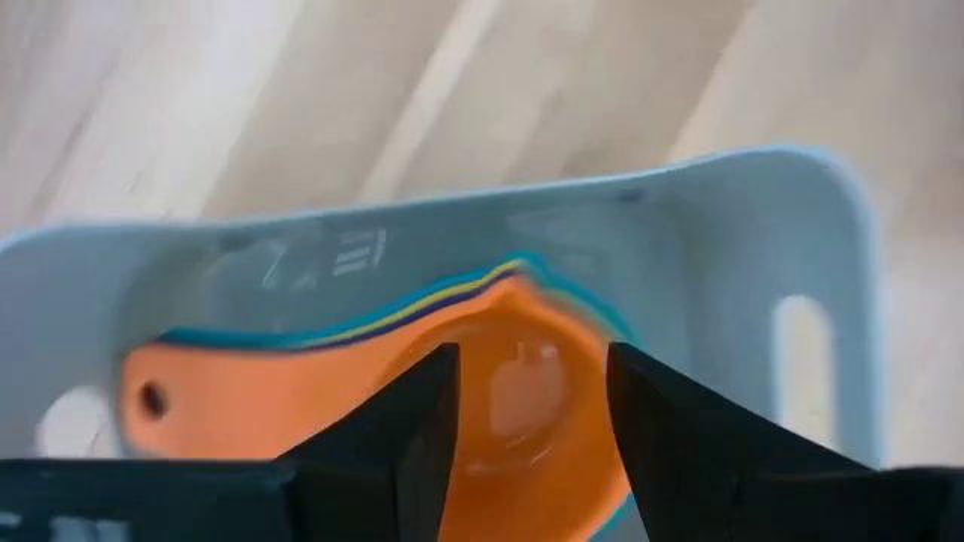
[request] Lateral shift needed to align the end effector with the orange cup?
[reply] Around 8.0 centimetres to the left.
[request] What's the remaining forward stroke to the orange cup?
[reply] The orange cup is 0.9 centimetres ahead.
